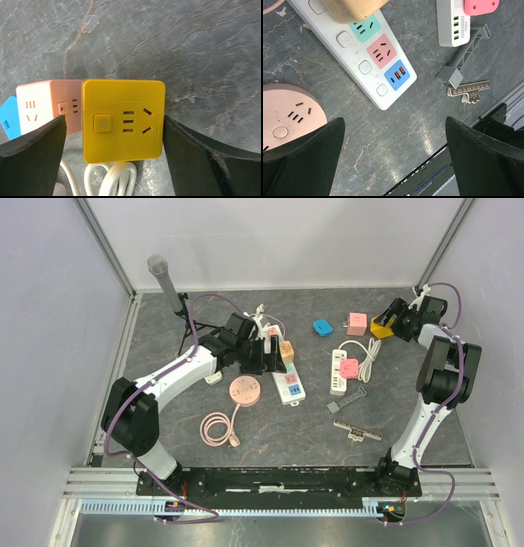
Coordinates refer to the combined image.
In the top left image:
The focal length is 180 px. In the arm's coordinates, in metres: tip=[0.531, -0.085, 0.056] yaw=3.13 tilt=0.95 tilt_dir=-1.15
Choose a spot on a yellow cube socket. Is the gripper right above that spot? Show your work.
Yellow cube socket: pixel (122, 120)
Going straight down, the gripper lands at: (113, 118)
Error right in the picture ≈ 0.019 m
Error up in the picture ≈ 0.002 m
Picture right, in the arm's axes = (cos(yaw), sin(yaw)) = (cos(3.13), sin(3.13)) = (-1.000, 0.012)
Picture up, in the arm's axes = (-sin(yaw), cos(yaw)) = (-0.012, -1.000)
Move = error right × picture right + error up × picture up = 0.019 × (-1.000, 0.012) + 0.002 × (-0.012, -1.000) = (-0.019, -0.002) m
Target = tip + move = (0.531, -0.085) + (-0.019, -0.002) = (0.512, -0.087) m
Length of the move = √((-0.019)² + (-0.002)²) = 0.019 m
Lined up (within 0.02 m)? 0.019 < 0.02, so yes
